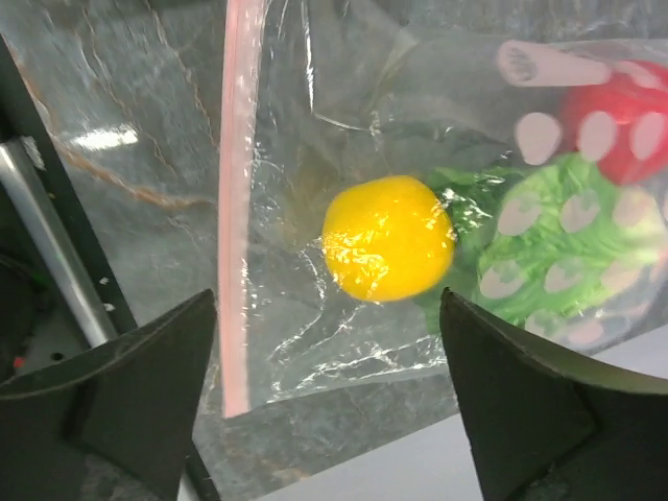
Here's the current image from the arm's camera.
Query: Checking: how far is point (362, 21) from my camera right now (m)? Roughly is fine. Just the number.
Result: 0.24
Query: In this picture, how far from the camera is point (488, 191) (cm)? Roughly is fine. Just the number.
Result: 21
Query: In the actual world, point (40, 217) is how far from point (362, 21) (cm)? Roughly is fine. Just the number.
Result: 22
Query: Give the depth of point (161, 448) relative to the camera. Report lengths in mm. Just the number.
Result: 104
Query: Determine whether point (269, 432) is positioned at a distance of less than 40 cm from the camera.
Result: yes
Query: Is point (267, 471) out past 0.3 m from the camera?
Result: yes
